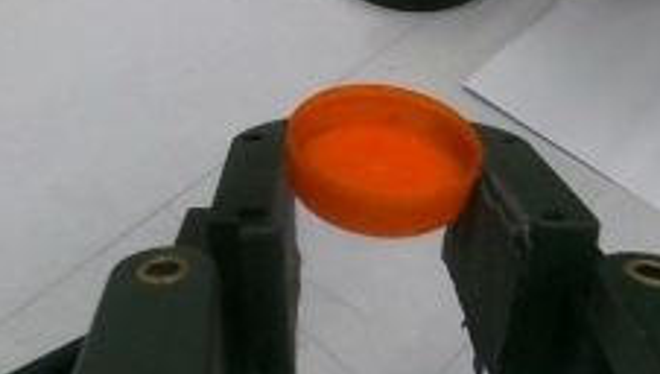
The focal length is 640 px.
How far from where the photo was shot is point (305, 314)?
16.9 cm

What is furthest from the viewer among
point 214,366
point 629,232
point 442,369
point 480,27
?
point 480,27

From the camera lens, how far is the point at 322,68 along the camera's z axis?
0.23 m

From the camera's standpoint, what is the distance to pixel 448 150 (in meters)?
0.11

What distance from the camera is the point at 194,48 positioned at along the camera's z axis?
0.23 metres

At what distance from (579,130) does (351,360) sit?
4.47 inches

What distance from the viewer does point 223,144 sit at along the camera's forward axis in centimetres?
20.6

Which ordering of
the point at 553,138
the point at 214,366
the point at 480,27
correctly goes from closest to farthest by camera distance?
the point at 214,366, the point at 553,138, the point at 480,27

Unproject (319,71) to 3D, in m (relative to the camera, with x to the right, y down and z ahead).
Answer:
(-0.004, -0.040, 0.228)

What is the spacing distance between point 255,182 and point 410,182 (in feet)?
0.08

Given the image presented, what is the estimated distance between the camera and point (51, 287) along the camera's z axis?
171 mm

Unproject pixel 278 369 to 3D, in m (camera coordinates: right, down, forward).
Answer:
(-0.007, 0.025, 0.084)

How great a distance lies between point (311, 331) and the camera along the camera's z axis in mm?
165

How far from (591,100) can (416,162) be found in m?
0.14

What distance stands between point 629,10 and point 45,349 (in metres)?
0.24

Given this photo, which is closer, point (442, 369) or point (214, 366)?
point (214, 366)

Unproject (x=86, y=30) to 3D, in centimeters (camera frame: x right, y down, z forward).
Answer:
(-9.0, -5.7, 23.9)

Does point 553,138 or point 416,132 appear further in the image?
point 553,138

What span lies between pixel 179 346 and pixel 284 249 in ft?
0.07

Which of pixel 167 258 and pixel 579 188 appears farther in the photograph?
pixel 579 188

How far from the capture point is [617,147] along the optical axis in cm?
20.9

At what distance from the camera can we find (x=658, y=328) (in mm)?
66

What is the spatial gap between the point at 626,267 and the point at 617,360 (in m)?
0.01
